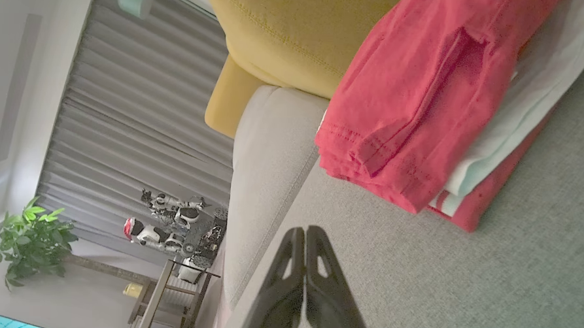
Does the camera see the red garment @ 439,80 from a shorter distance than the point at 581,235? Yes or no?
No

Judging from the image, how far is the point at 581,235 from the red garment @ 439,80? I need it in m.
0.1 m

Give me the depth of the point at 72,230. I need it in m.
3.2 m

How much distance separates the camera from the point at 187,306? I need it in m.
3.4 m

